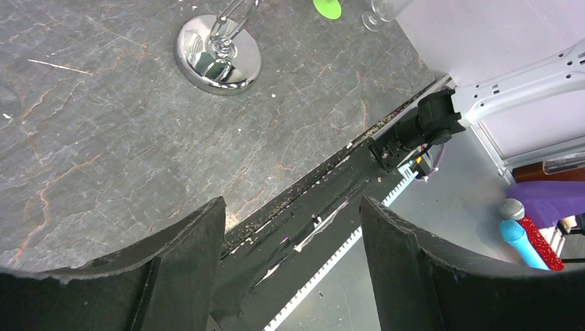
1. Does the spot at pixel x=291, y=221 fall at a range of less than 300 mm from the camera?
no
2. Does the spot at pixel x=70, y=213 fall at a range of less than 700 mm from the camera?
yes
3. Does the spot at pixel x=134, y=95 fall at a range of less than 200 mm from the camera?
no
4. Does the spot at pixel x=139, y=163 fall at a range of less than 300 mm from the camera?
no
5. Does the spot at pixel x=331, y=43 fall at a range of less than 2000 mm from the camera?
yes
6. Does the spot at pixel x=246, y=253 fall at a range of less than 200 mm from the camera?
no
